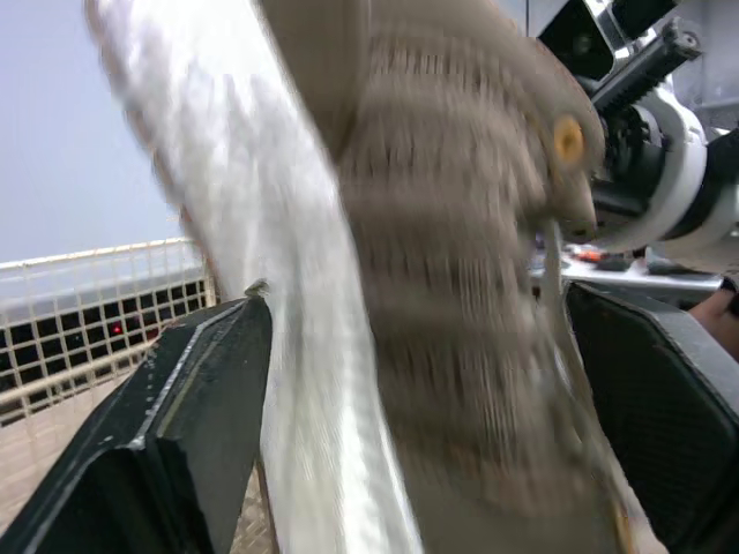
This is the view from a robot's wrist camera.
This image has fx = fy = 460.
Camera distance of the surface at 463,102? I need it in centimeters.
Roughly 10.1 cm from the viewpoint.

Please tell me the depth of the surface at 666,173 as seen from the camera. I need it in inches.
That's 8.2 in.

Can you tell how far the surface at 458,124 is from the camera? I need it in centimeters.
The camera is 10.0 cm from the surface at 458,124.

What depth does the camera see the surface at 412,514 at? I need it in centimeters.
I'd estimate 10.1 cm.

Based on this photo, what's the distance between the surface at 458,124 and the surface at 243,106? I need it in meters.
Roughly 0.048 m in a straight line.

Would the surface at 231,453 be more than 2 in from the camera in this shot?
yes

